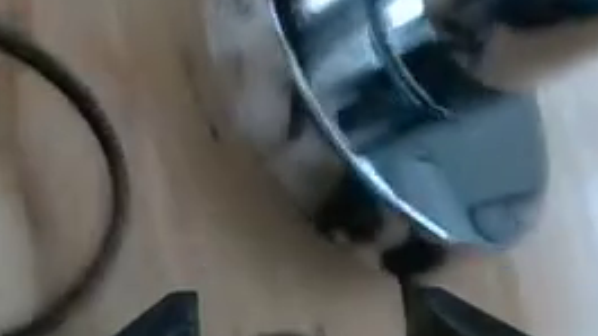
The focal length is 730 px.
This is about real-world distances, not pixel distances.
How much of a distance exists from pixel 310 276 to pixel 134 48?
0.065m

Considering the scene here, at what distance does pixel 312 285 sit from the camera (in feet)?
0.559

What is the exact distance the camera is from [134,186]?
15.4cm

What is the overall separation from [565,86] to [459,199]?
103 mm

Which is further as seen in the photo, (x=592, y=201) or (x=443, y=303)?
(x=592, y=201)

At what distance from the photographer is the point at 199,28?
17.3cm

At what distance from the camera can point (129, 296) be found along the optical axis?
0.146 m

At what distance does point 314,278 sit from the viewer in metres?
0.171

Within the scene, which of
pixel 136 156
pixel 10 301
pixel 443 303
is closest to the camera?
pixel 443 303

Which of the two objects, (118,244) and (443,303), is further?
(118,244)

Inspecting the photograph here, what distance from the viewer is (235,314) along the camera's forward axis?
158 millimetres

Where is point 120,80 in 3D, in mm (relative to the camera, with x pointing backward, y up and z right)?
(-159, 19, -39)

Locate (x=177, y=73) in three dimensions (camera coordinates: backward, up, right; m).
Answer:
(-0.167, 0.021, -0.028)

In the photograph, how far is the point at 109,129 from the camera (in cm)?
15.4

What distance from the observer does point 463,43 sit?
0.148 metres

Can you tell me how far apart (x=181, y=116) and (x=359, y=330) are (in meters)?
0.065

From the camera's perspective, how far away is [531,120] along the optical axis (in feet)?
0.602

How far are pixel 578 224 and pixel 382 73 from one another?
0.108m

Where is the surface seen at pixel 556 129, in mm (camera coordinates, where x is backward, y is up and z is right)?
(-233, 12, 79)

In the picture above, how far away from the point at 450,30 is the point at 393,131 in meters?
0.022

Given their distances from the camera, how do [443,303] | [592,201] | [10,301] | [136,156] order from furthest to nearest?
[592,201] → [136,156] → [10,301] → [443,303]

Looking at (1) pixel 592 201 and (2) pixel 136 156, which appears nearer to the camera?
(2) pixel 136 156

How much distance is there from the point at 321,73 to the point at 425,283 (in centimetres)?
6.8
